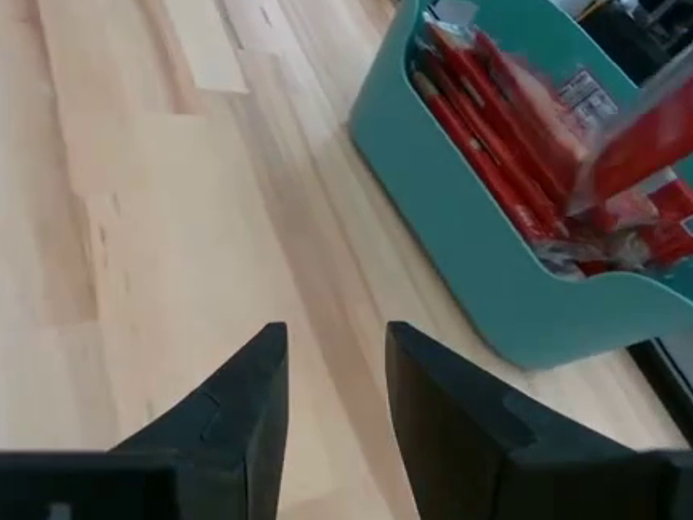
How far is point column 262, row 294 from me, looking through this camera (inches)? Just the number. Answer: 11.2
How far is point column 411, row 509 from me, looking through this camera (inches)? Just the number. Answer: 10.3
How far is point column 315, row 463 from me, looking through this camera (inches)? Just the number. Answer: 9.8
